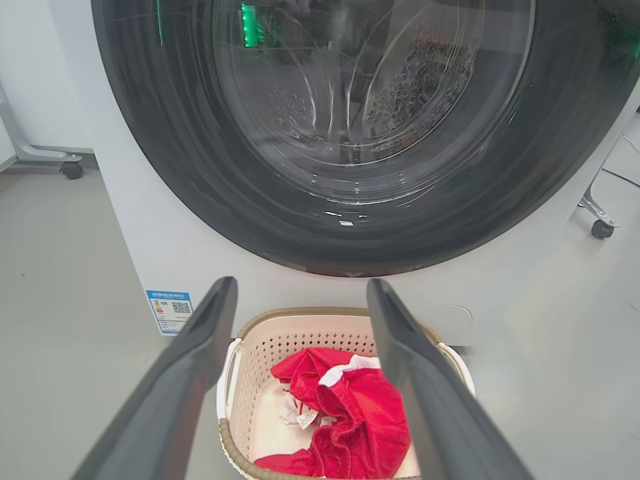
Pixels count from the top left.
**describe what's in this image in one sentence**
A gripper's two dark fingers point toward a light-colored basket of red and white fabric on the floor in front of a white front-loading washing machine with a round dark-rimmed door.

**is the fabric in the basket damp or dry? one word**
Unknown

**How far back from the lens is pixel column 559, row 287?**
about 780 mm

**What's the distance from my viewpoint to the washing machine door seen at column 181, row 166?**
about 331 mm

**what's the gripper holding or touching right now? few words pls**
Nothing, the fingers are open

